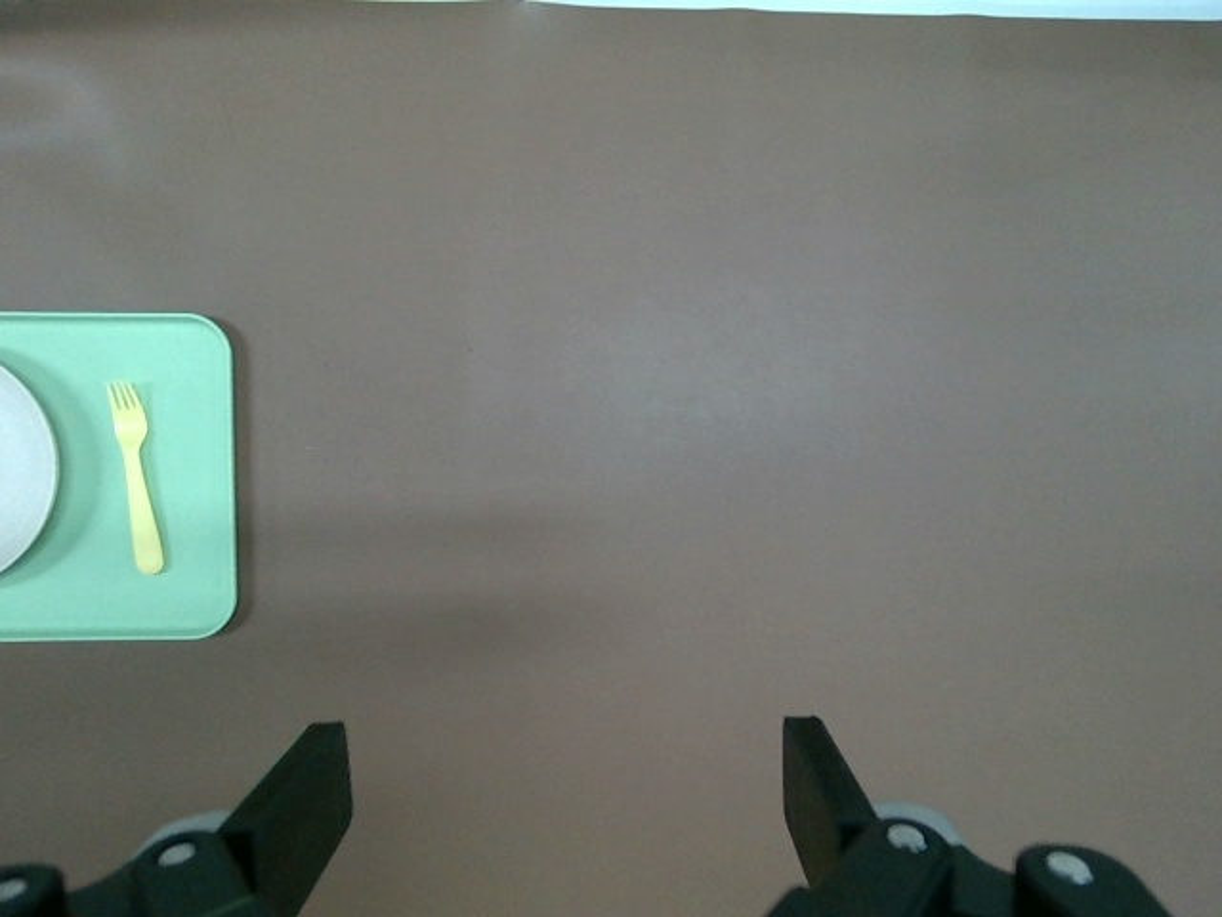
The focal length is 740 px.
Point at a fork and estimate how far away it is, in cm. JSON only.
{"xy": [125, 402], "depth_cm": 59.5}
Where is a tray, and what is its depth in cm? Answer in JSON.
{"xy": [79, 587], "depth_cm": 59.9}
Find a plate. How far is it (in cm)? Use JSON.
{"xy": [27, 440], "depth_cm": 59.2}
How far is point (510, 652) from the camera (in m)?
0.62
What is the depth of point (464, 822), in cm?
62.1
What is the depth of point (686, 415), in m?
0.61
